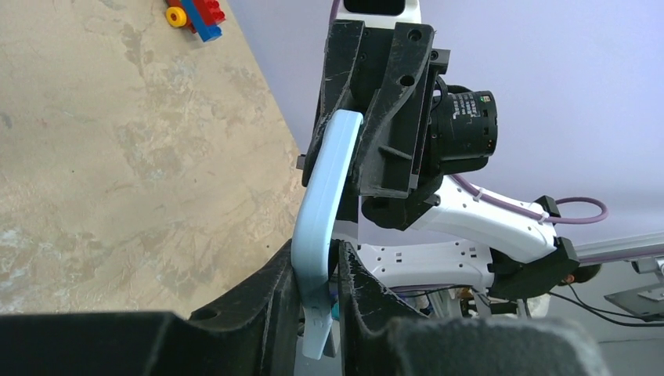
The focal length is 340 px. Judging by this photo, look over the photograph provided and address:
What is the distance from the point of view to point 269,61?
72.3 cm

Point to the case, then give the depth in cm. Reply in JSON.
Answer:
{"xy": [325, 197], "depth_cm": 12.0}

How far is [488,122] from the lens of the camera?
10.54 inches

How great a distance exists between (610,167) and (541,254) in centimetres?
38.2

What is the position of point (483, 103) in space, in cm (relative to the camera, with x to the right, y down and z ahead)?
(11.8, -7.1, 27.0)

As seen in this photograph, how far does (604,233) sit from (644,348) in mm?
2808

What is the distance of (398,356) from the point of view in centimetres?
3.2

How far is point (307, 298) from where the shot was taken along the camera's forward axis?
0.388 ft

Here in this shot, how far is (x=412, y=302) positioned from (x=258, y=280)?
41.31 inches

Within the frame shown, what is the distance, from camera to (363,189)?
14.4 cm

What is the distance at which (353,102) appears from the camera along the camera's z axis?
19.4cm

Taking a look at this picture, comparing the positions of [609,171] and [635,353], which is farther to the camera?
[635,353]

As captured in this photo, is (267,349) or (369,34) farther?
(369,34)

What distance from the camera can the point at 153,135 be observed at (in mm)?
439

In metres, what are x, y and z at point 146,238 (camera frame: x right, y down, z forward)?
(-0.225, 0.056, 0.393)

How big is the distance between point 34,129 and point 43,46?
96 mm

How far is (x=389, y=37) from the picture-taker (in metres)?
0.205

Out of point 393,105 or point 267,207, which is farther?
point 267,207
